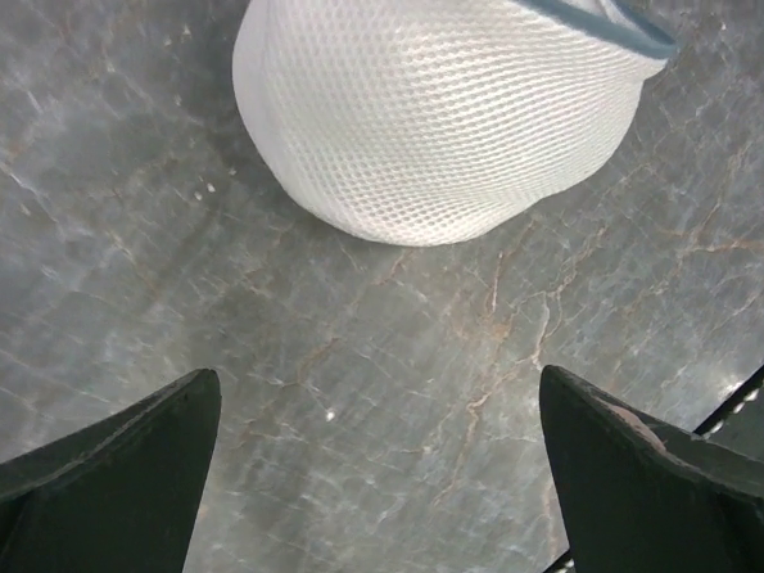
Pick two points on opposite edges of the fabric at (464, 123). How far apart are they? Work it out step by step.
Actual span ≈ 15.5 cm
Edges: (245, 123), (629, 123)
Span in pixels = 629 - 245 = 384 px
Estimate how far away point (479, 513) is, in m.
0.321
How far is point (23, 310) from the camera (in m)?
0.261
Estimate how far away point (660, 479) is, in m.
0.083
